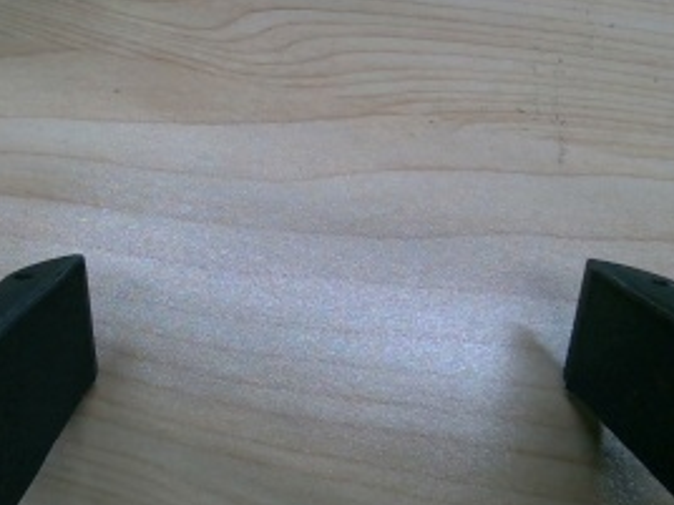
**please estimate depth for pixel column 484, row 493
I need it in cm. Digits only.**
13

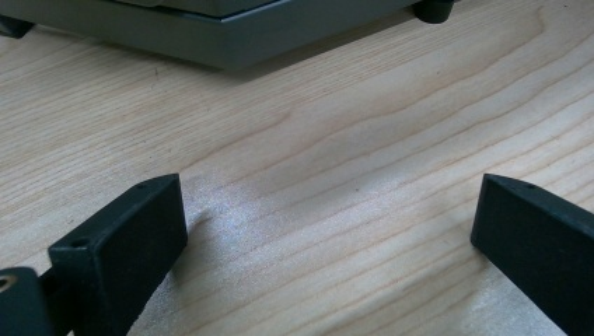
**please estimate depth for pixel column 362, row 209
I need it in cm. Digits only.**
14

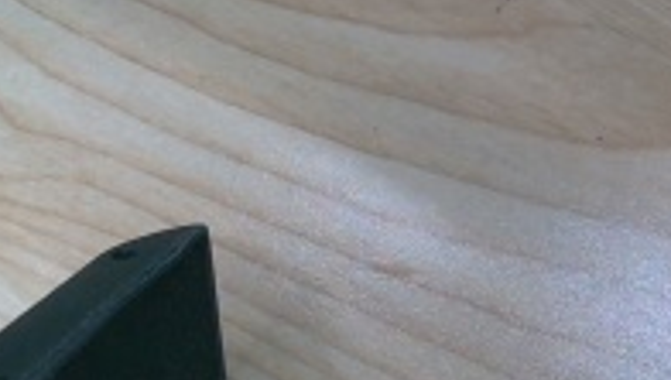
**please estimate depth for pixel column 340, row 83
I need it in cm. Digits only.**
17

